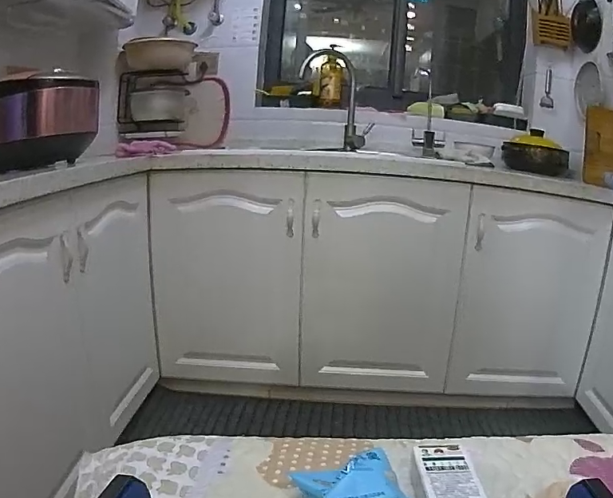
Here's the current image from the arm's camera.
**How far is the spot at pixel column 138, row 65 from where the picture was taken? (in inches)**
64.6 inches.

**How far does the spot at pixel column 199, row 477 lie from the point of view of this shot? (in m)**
It's 0.399 meters away.

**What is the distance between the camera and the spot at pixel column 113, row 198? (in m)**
That's 1.159 meters.

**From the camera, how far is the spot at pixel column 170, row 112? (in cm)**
I'd estimate 174.7 centimeters.

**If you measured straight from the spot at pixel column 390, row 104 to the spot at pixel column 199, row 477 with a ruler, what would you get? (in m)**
About 1.788 meters, straight-line.

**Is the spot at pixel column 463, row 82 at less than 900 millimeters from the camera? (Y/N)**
N

